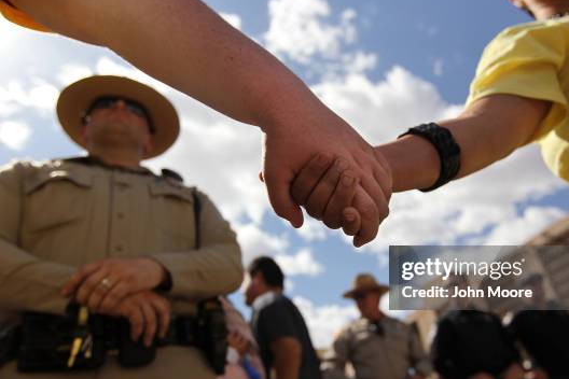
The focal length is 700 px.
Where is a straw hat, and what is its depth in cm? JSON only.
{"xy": [118, 88], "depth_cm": 185.2}
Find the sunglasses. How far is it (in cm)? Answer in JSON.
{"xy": [128, 103], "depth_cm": 181.4}
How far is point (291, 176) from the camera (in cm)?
79.6
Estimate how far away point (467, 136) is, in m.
1.013
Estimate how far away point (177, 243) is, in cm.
149.0
